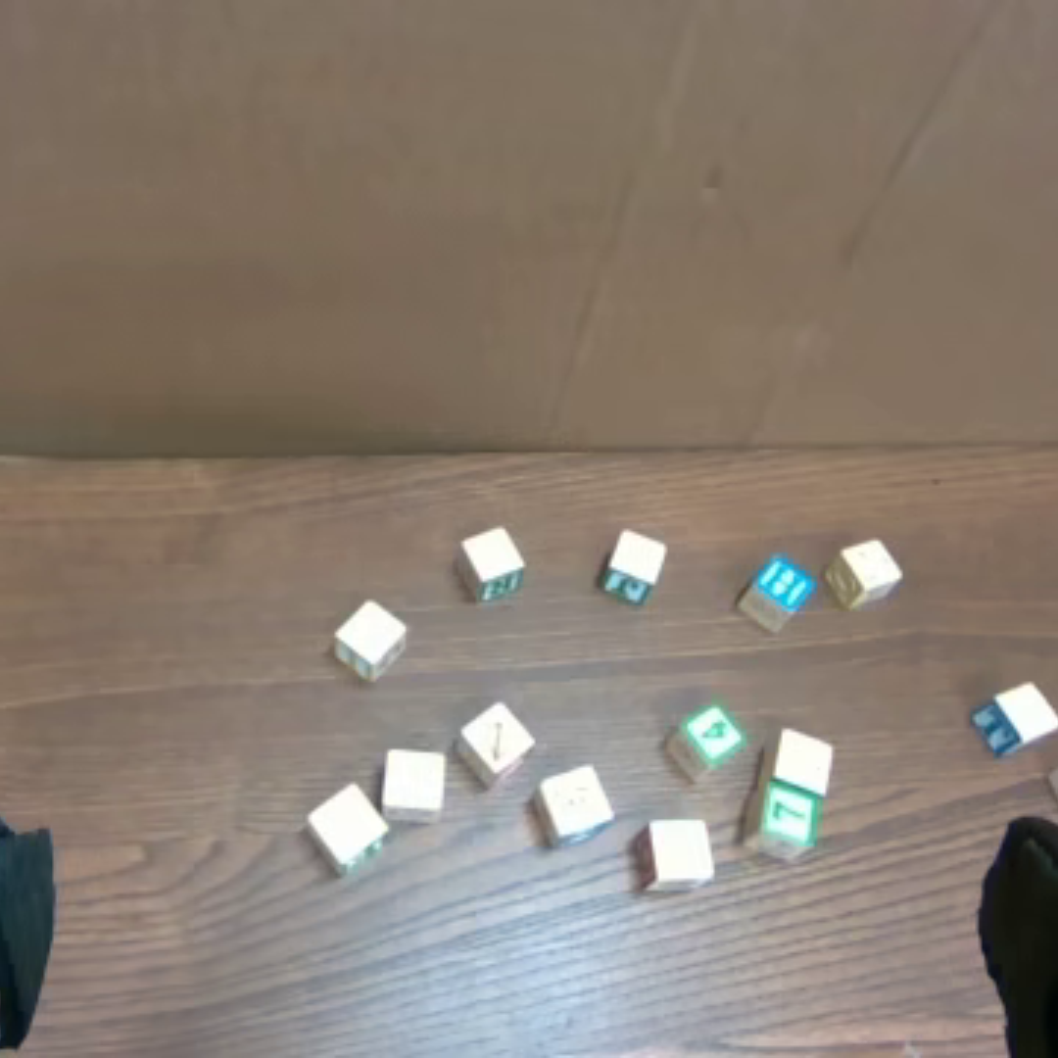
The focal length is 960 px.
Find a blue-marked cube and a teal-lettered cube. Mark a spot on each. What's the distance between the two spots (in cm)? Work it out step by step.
Blue-marked cube: at (1015, 718), depth ≈ 57.2 cm
Teal-lettered cube: at (706, 739), depth ≈ 54.2 cm
Offset in the image plane ≈ 19.4 cm
Depth offset = 57.2 − 54.2 = 3.0 cm
Straight-line distance = √(offset in the image plane² + depth offset²) = √(19.4² + 3.0²) = 19.6 cm
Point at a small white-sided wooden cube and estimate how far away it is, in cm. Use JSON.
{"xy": [412, 768], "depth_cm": 51.3}
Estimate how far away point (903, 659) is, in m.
0.62
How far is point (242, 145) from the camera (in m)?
0.47
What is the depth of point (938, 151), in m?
0.50
